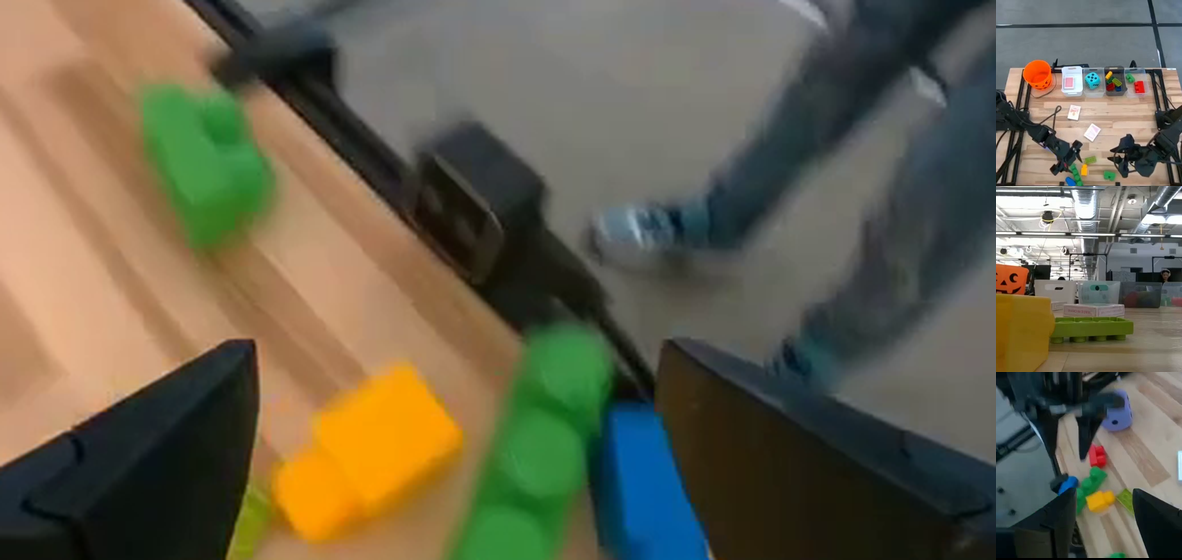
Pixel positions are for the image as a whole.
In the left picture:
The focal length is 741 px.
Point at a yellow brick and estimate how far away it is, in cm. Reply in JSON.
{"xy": [381, 444], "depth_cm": 22.7}
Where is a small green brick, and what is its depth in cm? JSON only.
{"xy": [206, 165], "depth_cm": 28.0}
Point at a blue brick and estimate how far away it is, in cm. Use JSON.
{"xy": [650, 503], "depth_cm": 22.1}
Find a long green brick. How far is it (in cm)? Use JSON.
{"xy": [512, 497], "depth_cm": 22.2}
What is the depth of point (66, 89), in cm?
33.7
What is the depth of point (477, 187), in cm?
25.5
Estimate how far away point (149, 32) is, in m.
0.36
